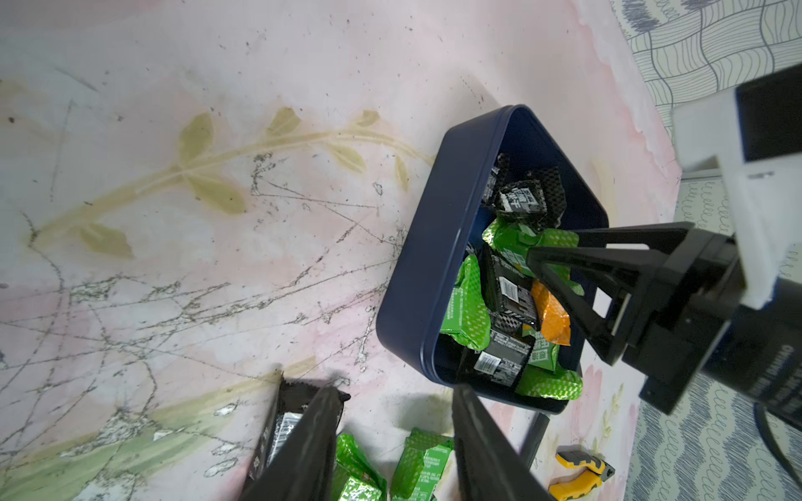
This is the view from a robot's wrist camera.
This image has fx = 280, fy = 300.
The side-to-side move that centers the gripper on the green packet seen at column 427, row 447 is 0.025 m to the right.
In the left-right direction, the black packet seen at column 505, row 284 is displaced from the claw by 0.092 m to the right.
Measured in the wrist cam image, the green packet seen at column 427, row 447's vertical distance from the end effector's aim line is 0.140 m down.
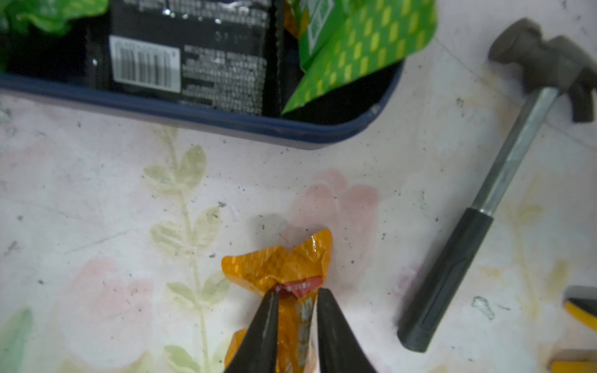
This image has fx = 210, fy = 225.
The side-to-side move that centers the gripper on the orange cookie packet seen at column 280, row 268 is 0.007 m to the left.
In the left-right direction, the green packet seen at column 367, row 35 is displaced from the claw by 0.019 m to the right.
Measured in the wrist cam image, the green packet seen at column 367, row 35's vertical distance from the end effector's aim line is 0.096 m up.
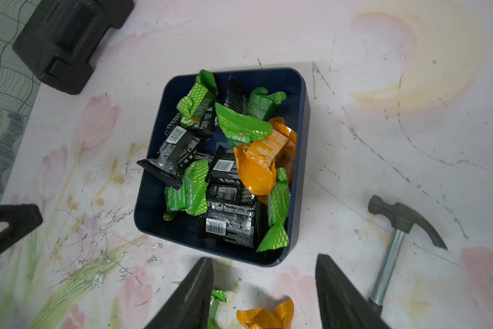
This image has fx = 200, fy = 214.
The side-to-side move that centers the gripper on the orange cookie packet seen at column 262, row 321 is 0.001 m to the left.
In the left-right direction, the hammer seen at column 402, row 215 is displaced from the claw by 0.130 m to the right.
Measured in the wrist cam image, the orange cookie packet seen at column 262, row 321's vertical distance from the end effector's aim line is 0.136 m down.
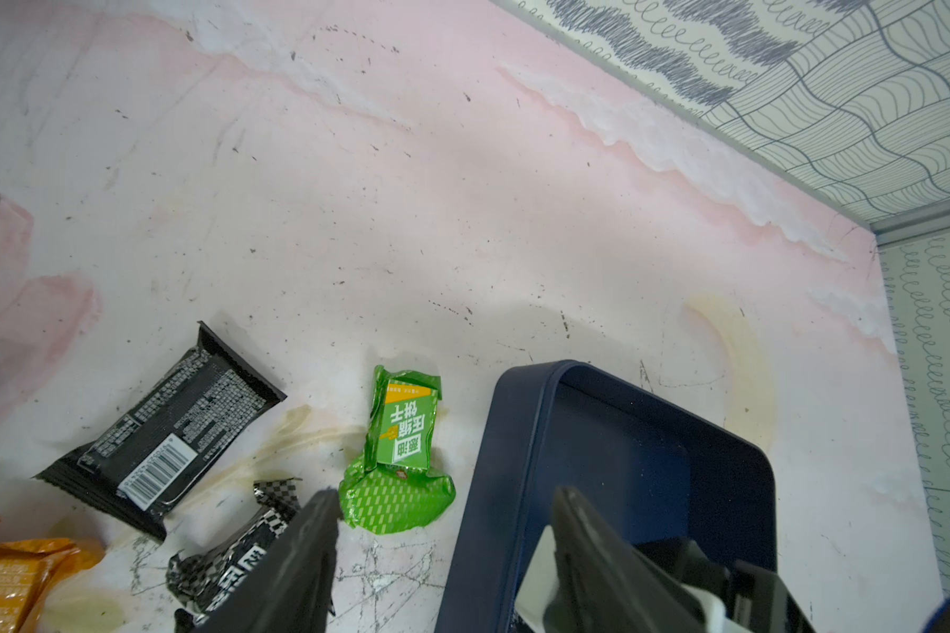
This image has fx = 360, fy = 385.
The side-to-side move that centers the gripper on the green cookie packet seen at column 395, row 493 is 0.026 m to the left.
